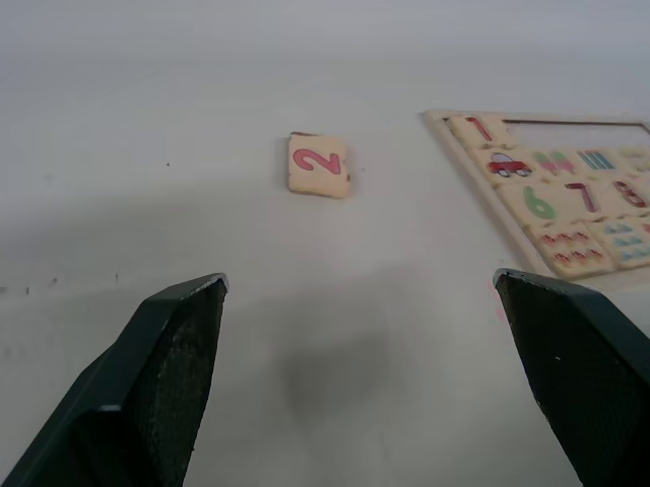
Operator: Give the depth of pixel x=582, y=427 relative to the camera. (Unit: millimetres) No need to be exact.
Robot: 69 millimeters
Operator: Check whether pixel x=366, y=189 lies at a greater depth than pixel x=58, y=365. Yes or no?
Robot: yes
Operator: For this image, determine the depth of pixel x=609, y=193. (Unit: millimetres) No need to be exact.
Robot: 219 millimeters
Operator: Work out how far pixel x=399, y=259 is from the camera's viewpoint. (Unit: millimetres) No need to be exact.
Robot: 157 millimeters
